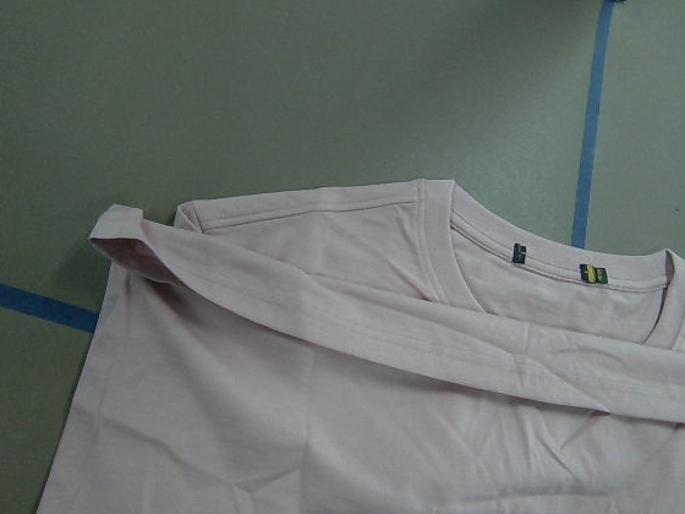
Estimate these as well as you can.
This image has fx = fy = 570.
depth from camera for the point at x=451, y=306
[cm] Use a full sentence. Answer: The z-distance from the camera to the point at x=451, y=306 is 32.1 cm.
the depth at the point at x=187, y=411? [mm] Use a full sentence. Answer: The depth of the point at x=187, y=411 is 269 mm.
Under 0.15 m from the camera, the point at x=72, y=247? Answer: no
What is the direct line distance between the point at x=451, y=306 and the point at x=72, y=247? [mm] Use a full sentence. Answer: The 3D distance between the point at x=451, y=306 and the point at x=72, y=247 comes to 201 mm.
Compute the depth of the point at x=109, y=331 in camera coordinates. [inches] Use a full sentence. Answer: The point at x=109, y=331 has a depth from the camera of 10.7 in.
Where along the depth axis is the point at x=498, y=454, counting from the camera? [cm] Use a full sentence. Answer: The point at x=498, y=454 has a depth from the camera of 30.2 cm.
